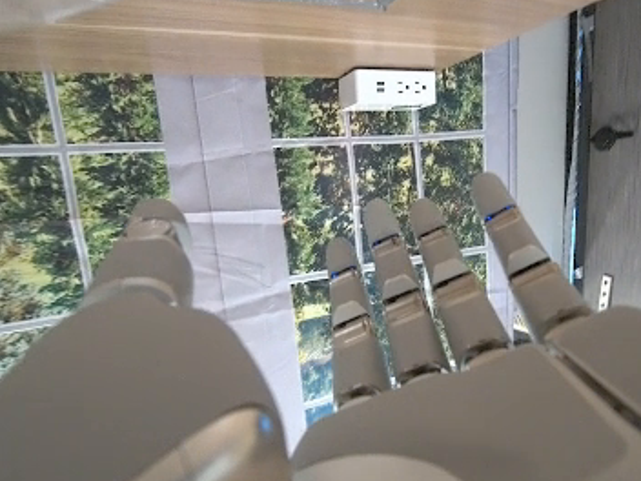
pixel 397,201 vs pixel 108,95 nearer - Pixel 108,95
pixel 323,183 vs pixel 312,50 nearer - Pixel 312,50
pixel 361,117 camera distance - 0.693 m
